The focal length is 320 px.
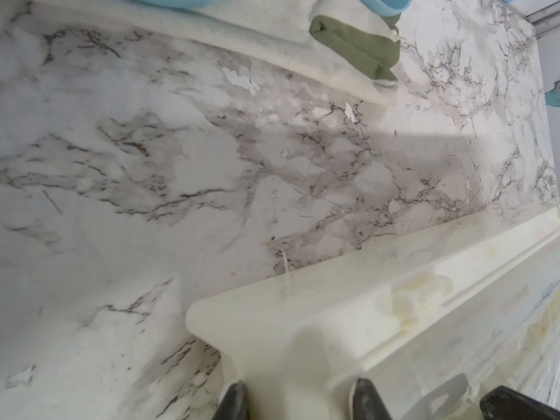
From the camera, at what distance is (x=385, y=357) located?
0.342 feet

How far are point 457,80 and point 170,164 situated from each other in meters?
0.313

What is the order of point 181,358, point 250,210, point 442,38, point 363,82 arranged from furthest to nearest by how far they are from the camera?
point 442,38 → point 363,82 → point 250,210 → point 181,358

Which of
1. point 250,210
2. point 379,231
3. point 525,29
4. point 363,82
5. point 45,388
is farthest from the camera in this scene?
point 525,29

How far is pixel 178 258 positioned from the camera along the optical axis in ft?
0.465

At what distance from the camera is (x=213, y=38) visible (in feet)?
0.487

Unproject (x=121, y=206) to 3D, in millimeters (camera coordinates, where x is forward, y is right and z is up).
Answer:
(131, -62, 1)

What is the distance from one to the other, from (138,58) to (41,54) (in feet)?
0.109

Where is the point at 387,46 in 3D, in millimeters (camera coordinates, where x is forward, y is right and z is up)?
(229, 77, 109)

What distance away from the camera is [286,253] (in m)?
0.177

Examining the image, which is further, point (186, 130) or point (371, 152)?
point (371, 152)

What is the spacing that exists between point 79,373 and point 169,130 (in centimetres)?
9.4

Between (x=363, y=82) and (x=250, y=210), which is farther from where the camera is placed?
(x=363, y=82)

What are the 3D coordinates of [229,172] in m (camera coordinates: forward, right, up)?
(0.160, -0.024, 0.017)

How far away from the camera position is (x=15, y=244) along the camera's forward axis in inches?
4.36

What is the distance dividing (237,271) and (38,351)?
78mm

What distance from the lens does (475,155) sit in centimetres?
33.8

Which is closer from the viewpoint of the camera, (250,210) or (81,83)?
(81,83)

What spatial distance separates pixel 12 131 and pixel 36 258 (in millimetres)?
41

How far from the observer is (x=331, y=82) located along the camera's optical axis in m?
0.191

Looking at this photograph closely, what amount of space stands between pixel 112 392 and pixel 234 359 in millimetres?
61

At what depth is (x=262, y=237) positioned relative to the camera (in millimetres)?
168

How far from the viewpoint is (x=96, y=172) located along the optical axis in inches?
4.98
